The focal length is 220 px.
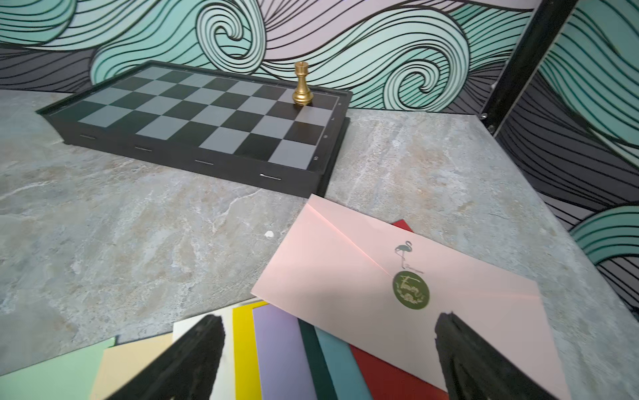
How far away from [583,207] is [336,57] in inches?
15.43

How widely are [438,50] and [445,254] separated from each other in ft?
1.107

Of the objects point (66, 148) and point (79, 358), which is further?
point (66, 148)

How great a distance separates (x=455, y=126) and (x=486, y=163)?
8.9 centimetres

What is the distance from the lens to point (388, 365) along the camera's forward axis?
14.9 centimetres

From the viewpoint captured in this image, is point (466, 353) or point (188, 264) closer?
point (466, 353)

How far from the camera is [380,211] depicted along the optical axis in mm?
240

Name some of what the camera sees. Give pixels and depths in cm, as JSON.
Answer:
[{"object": "pink envelope", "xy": [346, 270], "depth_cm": 18.7}, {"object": "chessboard", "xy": [208, 118], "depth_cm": 28.3}]

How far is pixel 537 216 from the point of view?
25.6cm

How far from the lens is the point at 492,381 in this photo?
0.068m

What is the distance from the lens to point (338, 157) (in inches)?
11.47

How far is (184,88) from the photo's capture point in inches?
13.42

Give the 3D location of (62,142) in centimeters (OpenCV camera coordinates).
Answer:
(-33.7, -6.6, 28.6)

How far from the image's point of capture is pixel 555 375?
0.155 metres

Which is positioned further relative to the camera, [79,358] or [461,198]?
[461,198]

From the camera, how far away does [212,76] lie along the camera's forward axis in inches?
14.90

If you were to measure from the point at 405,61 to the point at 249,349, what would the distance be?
1.449 feet

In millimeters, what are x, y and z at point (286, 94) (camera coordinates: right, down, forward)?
(-62, -152, 355)
